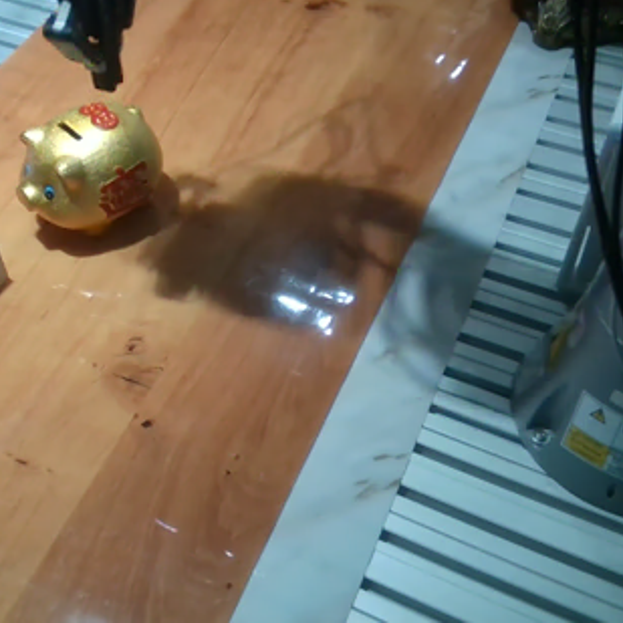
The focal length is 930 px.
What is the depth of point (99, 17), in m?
0.773
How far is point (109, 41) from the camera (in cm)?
83.3
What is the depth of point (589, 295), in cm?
70.9
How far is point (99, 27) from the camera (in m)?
0.780
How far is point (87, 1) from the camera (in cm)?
75.7
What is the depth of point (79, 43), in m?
0.760
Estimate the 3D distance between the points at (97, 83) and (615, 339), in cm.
47.8
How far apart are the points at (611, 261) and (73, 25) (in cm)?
45.7
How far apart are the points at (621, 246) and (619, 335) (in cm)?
6.7
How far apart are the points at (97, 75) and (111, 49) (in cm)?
3.8
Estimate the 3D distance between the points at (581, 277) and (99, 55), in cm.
43.8
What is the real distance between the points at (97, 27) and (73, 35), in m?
0.039
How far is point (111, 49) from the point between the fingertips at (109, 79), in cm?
2.8
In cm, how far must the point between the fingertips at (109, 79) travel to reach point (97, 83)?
2.9
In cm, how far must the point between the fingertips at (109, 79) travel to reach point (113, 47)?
3.0
